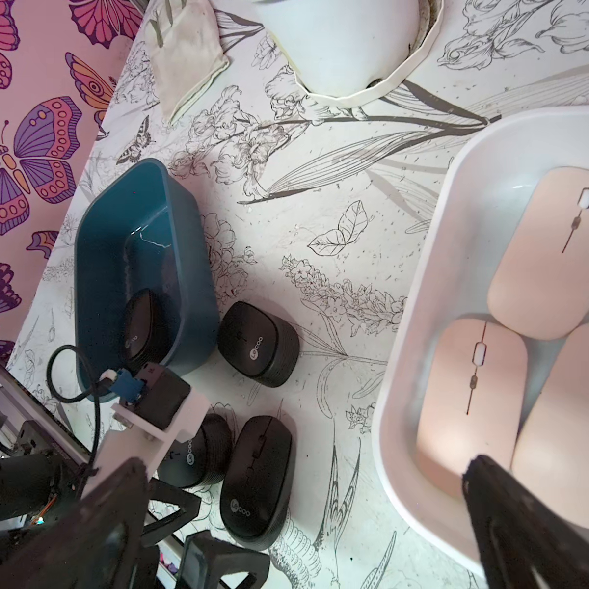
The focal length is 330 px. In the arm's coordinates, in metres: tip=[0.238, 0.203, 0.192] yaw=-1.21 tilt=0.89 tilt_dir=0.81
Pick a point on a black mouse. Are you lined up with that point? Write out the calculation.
Black mouse: at (259, 475)
Going straight down, the gripper lands at: (417, 437)
Error right in the picture ≈ -0.128 m
Error up in the picture ≈ -0.032 m
Picture right, in the arm's axes = (cos(yaw), sin(yaw)) = (cos(-1.21), sin(-1.21)) = (0.353, -0.936)
Picture up, in the arm's axes = (-sin(yaw), cos(yaw)) = (0.936, 0.353)
Move = error right × picture right + error up × picture up = -0.128 × (0.353, -0.936) + (-0.032) × (0.936, 0.353) = (-0.075, 0.109) m
Goal = tip + move = (0.238, 0.203) + (-0.075, 0.109) = (0.163, 0.312) m
Distance to move = √((-0.075)² + 0.109²) = 0.132 m
Lined up (within 0.02 m)? 0.132 ≥ 0.02, so no
